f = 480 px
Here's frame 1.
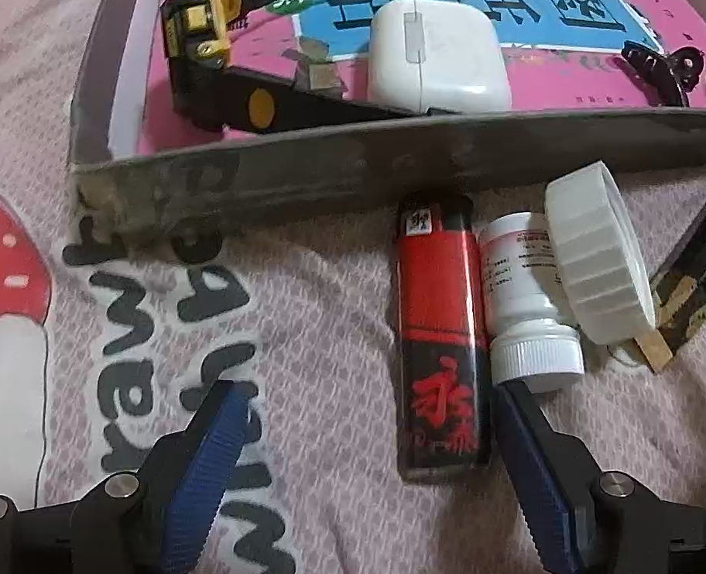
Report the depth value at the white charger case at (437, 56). The z-distance from the camera to the white charger case at (437, 56) is 129 millimeters.
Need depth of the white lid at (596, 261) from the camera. The scene depth at the white lid at (596, 261) is 104 millimeters.
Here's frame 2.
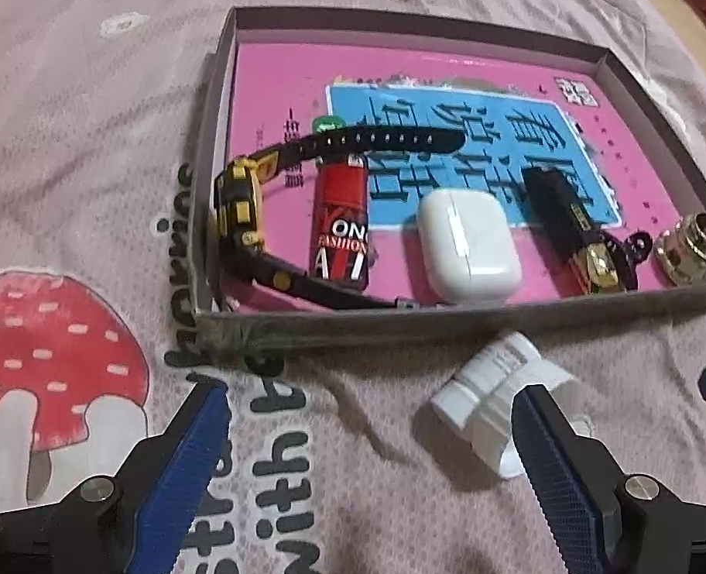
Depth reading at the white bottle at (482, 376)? The distance between the lens and the white bottle at (482, 376) is 188 millimeters.
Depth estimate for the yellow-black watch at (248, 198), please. The yellow-black watch at (248, 198) appears at a camera distance of 175 millimeters.
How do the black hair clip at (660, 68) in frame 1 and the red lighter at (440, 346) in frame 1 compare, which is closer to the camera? Between the red lighter at (440, 346) in frame 1 and the black hair clip at (660, 68) in frame 1, the nearer to the camera turns out to be the red lighter.
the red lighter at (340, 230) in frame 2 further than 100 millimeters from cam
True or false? true
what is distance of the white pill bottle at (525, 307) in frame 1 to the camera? The estimated depth of the white pill bottle at (525, 307) in frame 1 from the camera is 118 millimeters.
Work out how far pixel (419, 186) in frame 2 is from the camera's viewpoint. Looking through the camera, pixel (419, 186) in frame 2 is about 247 millimeters away.
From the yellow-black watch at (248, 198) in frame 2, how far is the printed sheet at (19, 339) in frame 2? The Euclidean distance from the yellow-black watch at (248, 198) in frame 2 to the printed sheet at (19, 339) in frame 2 measures 120 millimeters.
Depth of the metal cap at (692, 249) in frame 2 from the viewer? The metal cap at (692, 249) in frame 2 has a depth from the camera of 220 millimeters.
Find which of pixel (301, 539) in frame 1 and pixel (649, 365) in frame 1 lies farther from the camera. Comparing pixel (301, 539) in frame 1 with pixel (649, 365) in frame 1, the object at greater depth is pixel (649, 365) in frame 1.
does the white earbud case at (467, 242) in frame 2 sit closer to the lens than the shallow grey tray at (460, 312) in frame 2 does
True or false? false
